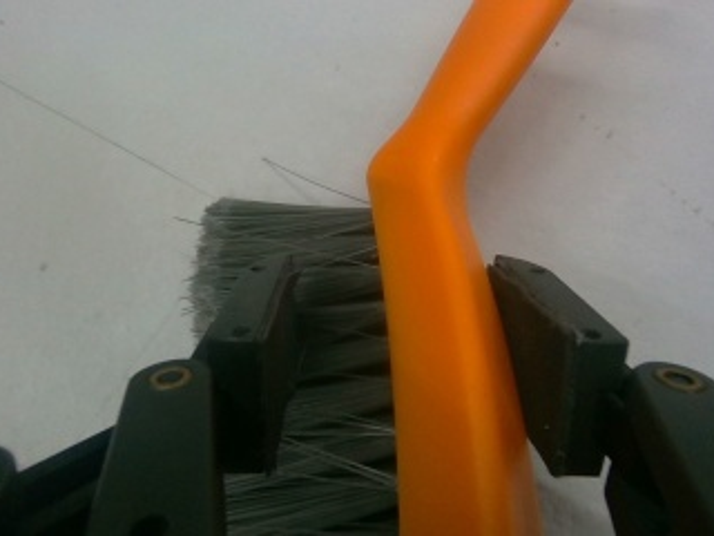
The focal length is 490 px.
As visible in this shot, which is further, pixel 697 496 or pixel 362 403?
pixel 362 403

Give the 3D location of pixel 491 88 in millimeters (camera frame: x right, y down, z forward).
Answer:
(30, -40, 108)

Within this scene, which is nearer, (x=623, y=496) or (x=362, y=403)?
(x=623, y=496)

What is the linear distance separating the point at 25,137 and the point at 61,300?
0.07 meters

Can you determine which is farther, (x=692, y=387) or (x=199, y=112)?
(x=199, y=112)

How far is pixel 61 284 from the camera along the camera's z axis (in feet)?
0.49

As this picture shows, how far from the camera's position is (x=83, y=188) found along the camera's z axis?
0.540ft

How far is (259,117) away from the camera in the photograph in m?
0.16

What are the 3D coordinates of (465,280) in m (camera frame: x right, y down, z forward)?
(0.020, 0.002, 0.090)

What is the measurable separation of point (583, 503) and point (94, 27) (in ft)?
0.78

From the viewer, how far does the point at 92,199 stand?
16.2 cm

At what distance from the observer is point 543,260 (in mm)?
127

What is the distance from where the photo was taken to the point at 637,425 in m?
0.06

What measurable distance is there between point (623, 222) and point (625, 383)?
7.1cm

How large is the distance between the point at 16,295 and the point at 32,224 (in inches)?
1.02

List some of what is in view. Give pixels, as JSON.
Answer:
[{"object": "grey bristles", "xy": [302, 291]}]

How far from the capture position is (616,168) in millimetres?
133

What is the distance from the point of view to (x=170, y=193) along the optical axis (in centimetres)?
15.7
